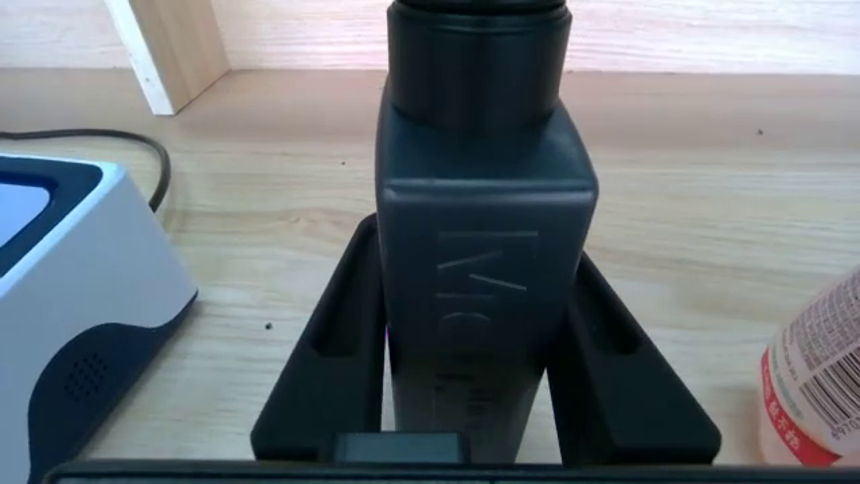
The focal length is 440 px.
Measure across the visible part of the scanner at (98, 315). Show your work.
True size: about 8.7 cm
Opposite edges: (98, 162), (98, 428)
Apparent size = 428 - 162 = 266 px
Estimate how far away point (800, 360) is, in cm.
11.6
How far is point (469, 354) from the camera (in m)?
0.089
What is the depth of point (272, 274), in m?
0.200
